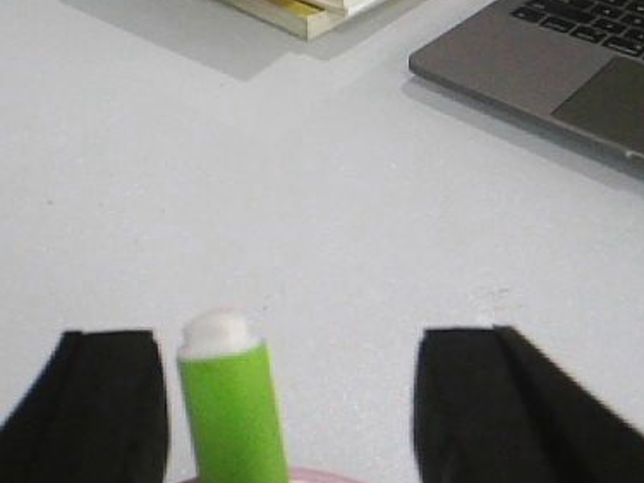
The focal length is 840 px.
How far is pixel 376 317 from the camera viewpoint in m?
0.330

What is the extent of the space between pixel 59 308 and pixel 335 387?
4.26 inches

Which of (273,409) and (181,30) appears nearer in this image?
(273,409)

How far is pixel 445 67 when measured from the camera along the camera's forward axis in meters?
0.456

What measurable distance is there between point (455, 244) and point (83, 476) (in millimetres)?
290

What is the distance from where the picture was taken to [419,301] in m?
0.338

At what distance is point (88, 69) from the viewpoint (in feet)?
1.468

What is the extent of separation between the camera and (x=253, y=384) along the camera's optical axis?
0.420 feet

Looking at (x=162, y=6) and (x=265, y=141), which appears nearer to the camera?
(x=265, y=141)

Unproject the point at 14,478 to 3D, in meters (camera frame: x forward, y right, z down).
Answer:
(0.087, -0.031, 0.024)

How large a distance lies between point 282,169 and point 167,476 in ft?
0.542

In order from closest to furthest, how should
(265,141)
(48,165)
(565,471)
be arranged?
1. (565,471)
2. (48,165)
3. (265,141)

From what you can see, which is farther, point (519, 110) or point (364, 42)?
point (364, 42)

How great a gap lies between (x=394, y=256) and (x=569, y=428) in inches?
10.44

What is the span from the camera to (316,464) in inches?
11.05

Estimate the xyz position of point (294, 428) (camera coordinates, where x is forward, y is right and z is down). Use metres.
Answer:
(0.290, -0.009, 0.062)

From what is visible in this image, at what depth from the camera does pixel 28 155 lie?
0.387 metres

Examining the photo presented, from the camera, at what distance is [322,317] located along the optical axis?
1.074ft

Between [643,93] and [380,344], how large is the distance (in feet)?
0.749

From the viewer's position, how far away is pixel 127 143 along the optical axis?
0.400 m

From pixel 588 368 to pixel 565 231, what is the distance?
0.076 m

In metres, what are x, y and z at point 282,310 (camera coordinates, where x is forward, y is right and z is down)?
(0.328, -0.015, 0.026)

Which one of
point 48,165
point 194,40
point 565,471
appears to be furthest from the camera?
point 194,40
